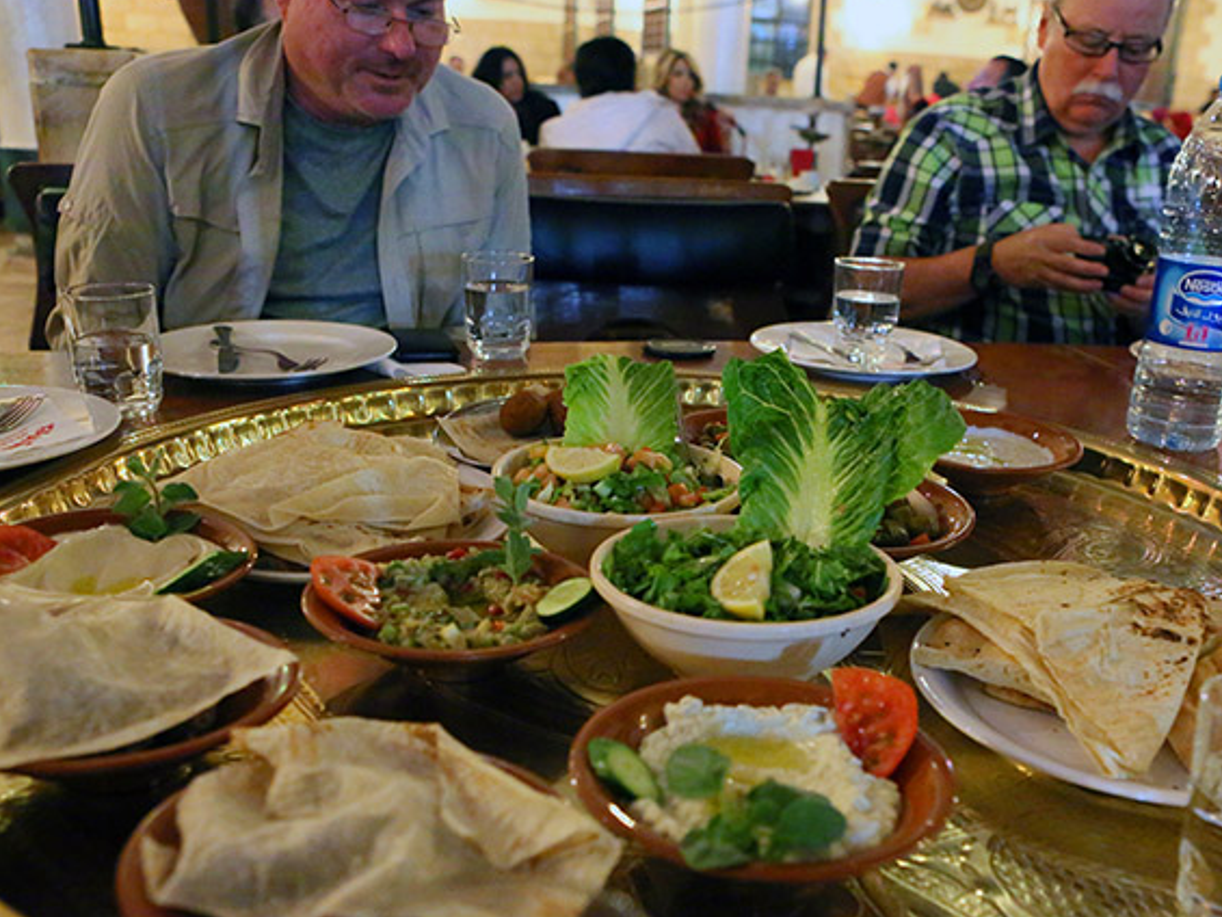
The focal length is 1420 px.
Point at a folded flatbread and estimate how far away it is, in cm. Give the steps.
Position in the image: (377, 840)
Edge pixels: (148, 844), (619, 848)
Apparent size = √((619 - 148)² + (848 - 844)²) = 471 px
True size ≈ 15.5 cm
Distance from the camera = focal length × true size / apparent size = 1420 × 15.5 / 471 = 46.7 cm
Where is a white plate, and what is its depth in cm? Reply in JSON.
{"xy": [1056, 736], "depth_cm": 63.2}
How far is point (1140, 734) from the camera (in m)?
0.592
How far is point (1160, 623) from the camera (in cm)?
65.9
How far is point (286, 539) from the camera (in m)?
0.742
